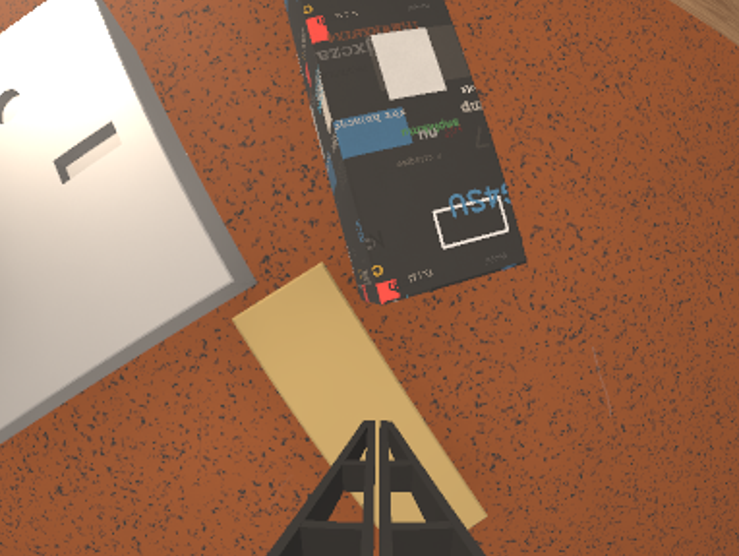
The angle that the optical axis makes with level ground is 83°.
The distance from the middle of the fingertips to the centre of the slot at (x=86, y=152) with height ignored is 4.1 inches.
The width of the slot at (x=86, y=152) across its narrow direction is 0.3 inches.
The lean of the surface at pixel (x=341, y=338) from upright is 90°.
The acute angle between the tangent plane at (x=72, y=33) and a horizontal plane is 0°.
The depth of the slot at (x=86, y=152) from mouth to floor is 0.3 inches.
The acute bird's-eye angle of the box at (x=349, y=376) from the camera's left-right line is 58°.
